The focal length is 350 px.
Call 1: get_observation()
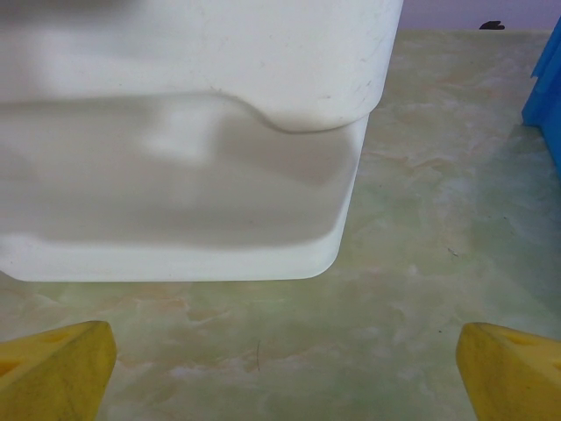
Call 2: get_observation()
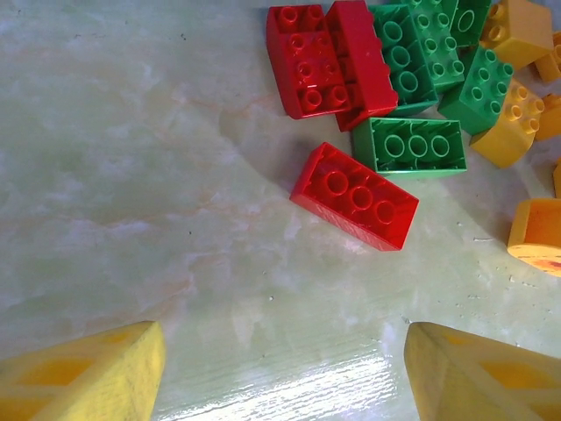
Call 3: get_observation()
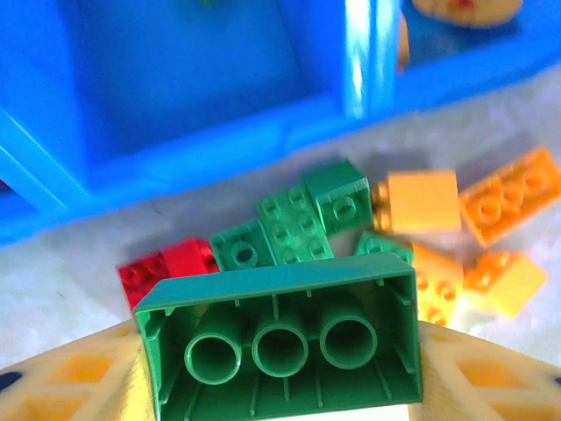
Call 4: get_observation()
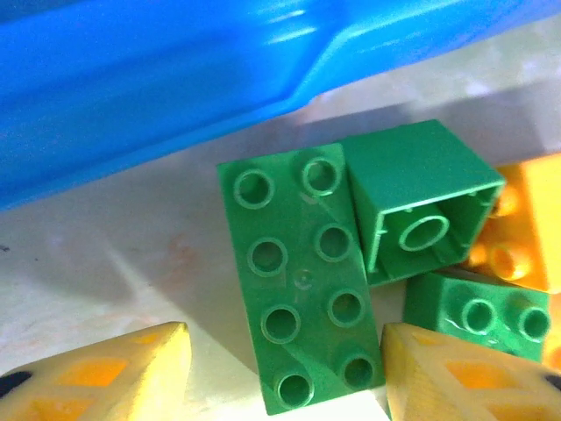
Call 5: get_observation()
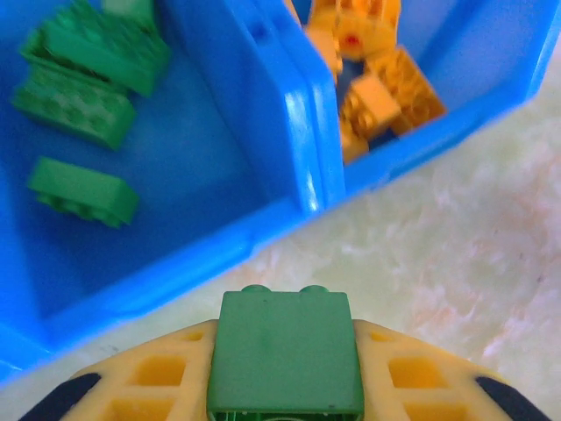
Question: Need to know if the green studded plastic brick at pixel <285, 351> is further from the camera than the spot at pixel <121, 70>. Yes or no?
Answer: No.

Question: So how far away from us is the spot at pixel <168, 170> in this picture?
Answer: 9.0 in.

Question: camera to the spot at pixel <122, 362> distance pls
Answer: 2.6 in.

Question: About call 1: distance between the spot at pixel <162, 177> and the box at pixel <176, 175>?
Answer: 0.2 in.

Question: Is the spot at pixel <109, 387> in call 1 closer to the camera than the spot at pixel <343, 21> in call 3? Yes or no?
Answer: No.

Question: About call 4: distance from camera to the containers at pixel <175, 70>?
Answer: 1.9 in.

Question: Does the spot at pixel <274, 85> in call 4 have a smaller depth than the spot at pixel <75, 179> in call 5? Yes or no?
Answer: Yes.

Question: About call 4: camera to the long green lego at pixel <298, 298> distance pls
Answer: 3.3 in.

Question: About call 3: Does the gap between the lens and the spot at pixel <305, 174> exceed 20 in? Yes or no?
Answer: No.

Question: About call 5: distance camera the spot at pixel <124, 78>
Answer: 8.4 in.

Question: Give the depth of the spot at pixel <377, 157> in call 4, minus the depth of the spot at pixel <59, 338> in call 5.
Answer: -2.4 in.

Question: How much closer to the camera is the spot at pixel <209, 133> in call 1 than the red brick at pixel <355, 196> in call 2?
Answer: 3.4 in.

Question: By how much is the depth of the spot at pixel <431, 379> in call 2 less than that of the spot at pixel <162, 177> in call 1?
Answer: 1.4 in.

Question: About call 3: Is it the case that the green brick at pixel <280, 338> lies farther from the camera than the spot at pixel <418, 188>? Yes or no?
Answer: No.

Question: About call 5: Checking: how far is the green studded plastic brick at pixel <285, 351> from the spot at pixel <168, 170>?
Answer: 7.2 in.

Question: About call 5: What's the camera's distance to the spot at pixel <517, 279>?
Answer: 9.2 in.

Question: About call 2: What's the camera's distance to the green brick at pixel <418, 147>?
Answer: 8.0 in.

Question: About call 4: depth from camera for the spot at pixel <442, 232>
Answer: 3.4 in.

